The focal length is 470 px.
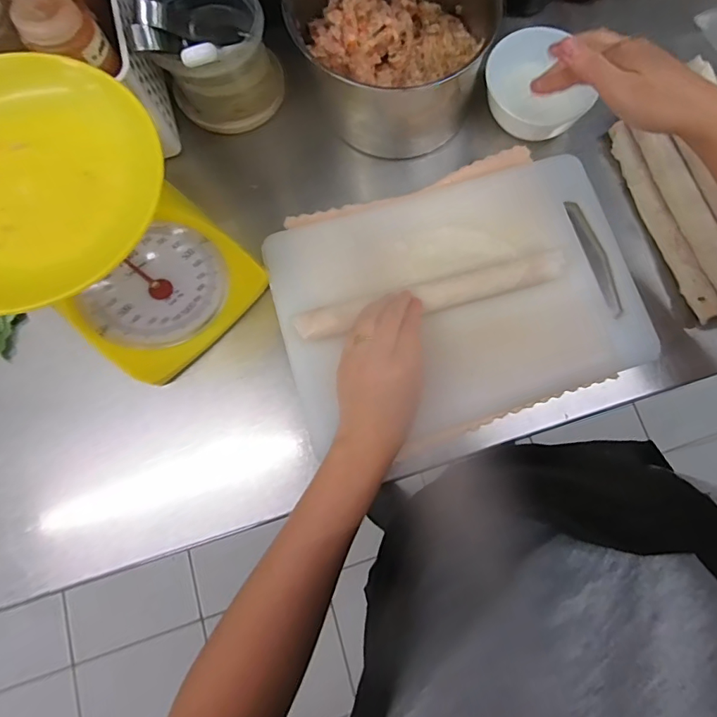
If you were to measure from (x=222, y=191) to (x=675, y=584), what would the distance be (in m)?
0.519

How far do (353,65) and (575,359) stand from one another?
12.76 inches

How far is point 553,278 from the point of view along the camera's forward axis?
1.276 feet

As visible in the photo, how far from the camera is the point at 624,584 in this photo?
0.206 metres

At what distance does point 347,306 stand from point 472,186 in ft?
0.595

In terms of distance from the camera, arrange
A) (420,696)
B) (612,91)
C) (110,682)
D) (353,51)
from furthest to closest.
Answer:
(110,682)
(353,51)
(612,91)
(420,696)

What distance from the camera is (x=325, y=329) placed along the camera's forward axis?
394mm

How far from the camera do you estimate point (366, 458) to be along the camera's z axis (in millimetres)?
359

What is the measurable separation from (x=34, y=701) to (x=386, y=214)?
63.91 inches

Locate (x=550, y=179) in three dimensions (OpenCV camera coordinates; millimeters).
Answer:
(191, -179, 427)

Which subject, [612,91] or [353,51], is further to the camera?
[353,51]

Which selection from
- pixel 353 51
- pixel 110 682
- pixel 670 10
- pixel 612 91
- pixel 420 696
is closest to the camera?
pixel 420 696

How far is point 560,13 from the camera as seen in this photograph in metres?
0.473

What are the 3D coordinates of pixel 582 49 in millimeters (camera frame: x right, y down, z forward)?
(154, -214, 284)

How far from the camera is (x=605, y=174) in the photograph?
429 millimetres

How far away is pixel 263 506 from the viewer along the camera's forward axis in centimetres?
41.9

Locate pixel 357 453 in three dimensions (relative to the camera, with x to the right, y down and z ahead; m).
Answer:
(0.002, 0.067, 0.360)

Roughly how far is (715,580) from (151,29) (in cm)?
48.7

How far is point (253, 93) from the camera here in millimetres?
468

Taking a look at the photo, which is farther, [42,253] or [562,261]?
[562,261]

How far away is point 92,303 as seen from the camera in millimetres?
382

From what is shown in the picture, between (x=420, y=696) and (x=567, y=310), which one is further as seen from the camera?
(x=567, y=310)

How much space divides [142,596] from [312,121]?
4.473 feet
